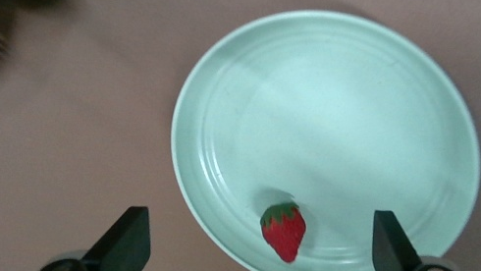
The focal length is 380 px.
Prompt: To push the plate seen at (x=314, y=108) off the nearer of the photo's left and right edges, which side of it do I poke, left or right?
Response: Left

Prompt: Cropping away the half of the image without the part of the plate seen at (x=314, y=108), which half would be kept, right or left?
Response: Right

